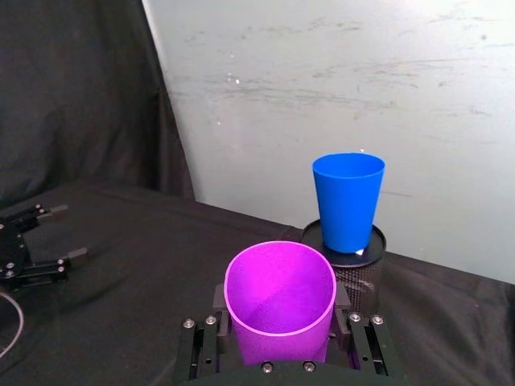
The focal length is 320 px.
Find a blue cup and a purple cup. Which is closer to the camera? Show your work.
Blue cup: pixel (340, 221), depth ≈ 28.3 cm
Purple cup: pixel (276, 267), depth ≈ 17.0 cm
Compare the depths: 17.0 < 28.3
Answer: purple cup
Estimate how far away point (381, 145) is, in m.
0.649
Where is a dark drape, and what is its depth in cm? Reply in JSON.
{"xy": [86, 112], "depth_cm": 75.7}
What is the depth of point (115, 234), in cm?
55.1
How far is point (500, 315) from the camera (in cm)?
33.2
